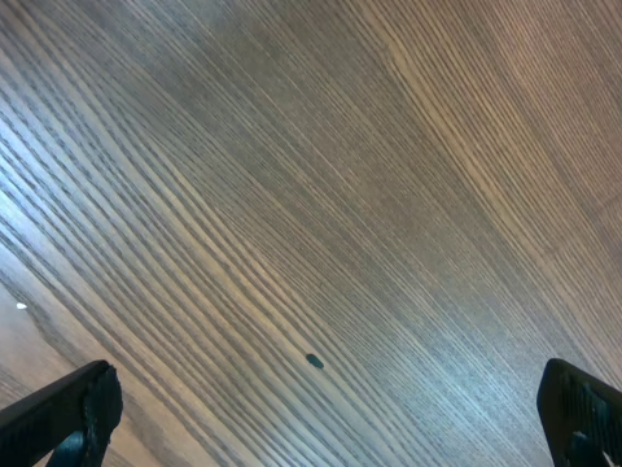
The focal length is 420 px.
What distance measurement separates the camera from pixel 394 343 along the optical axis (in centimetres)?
26.4

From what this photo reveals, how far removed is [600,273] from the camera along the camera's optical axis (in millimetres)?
268

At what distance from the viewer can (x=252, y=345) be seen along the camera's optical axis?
25.5 centimetres

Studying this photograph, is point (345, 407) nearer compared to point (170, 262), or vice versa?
point (170, 262)

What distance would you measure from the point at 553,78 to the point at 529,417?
22.6cm

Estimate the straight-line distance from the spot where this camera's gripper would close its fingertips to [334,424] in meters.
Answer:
0.201

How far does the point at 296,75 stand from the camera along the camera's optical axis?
222 mm

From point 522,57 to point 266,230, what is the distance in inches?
6.88

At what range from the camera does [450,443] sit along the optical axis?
0.287 m

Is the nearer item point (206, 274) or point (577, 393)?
point (577, 393)

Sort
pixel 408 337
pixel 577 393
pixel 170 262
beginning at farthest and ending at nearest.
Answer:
pixel 408 337 → pixel 170 262 → pixel 577 393

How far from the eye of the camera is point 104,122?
0.218 meters

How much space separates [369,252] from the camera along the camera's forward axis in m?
0.248

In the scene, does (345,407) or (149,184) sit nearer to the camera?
(149,184)

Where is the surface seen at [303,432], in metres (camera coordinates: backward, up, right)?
(-0.272, -0.129, -0.004)

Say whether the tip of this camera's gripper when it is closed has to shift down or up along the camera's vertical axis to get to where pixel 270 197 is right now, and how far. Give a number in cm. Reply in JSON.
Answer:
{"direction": "up", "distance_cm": 5.4}

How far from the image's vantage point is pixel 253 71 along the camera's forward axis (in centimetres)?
22.0

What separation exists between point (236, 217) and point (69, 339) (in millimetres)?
118

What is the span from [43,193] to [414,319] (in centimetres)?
22.1

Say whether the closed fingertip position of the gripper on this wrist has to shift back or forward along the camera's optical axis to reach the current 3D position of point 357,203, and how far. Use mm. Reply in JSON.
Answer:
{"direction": "forward", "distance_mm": 146}

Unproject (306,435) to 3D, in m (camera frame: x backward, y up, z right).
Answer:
(-0.273, -0.131, -0.003)

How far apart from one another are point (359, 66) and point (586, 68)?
13.5cm

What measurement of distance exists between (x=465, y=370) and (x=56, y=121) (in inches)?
11.03

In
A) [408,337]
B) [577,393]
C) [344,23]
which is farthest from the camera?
[408,337]

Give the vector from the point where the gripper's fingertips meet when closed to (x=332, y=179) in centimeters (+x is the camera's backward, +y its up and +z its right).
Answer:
(-14.1, 6.4, 0.9)

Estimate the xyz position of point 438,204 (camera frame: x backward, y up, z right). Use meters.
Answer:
(-0.246, 0.017, 0.076)

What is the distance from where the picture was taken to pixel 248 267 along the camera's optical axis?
0.798ft
